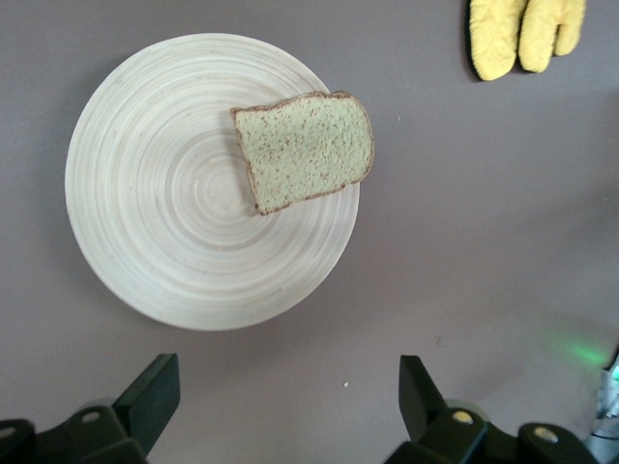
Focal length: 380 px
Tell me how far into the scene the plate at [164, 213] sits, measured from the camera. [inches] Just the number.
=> 15.2
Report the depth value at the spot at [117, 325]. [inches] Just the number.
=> 15.8
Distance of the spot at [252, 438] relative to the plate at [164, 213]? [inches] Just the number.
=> 13.1
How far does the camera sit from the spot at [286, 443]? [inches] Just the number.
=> 21.1
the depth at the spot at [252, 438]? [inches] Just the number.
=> 20.0
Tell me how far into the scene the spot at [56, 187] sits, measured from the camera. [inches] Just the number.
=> 13.8
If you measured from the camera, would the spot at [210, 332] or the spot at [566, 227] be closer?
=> spot at [210, 332]
